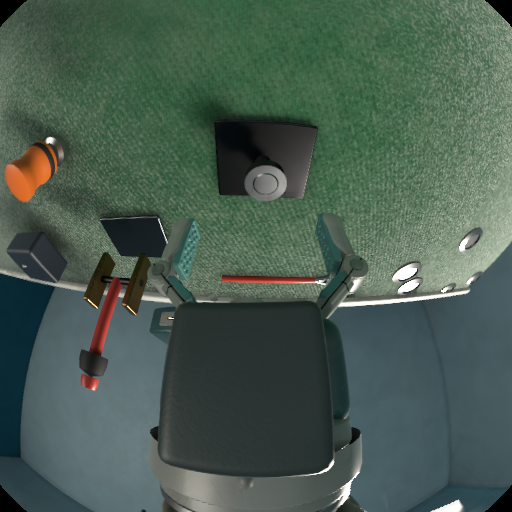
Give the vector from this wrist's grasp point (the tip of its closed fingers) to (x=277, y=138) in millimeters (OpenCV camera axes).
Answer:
(20, -95, 59)

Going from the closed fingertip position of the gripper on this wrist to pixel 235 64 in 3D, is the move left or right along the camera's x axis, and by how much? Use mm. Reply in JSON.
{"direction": "left", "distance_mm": 18}

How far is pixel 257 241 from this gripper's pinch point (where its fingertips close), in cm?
18.4

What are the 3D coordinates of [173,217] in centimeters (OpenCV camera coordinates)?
(-11.3, -5.3, 26.5)

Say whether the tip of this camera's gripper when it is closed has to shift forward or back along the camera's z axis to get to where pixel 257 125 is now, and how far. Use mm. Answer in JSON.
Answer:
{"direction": "forward", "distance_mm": 49}

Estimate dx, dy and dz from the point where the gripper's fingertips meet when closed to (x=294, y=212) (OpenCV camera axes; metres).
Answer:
(0.049, -0.037, 0.141)

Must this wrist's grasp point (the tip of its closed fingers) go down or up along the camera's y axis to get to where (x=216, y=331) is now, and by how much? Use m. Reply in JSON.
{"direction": "down", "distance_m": 0.033}

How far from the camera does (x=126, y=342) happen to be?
5.753 ft

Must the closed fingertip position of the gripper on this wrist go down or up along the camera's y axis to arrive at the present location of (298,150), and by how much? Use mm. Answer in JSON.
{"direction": "up", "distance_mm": 87}

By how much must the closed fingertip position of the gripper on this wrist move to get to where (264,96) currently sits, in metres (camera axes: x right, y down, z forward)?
(0.007, -0.127, 0.031)

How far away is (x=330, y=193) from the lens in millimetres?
234

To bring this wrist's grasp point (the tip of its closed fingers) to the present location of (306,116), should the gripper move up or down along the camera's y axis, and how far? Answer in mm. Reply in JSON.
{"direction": "up", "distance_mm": 115}

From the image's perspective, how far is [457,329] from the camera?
4.806ft

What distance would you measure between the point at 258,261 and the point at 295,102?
24.2 centimetres

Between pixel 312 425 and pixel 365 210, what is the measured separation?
28.1cm

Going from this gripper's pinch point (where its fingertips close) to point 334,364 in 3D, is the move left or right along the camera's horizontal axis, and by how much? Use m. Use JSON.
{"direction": "right", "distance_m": 0.022}

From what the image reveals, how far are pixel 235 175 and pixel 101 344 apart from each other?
0.248m

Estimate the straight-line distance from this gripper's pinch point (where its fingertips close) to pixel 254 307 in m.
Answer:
0.084

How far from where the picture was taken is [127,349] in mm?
1708

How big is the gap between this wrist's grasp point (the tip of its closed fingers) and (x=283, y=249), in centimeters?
20.2
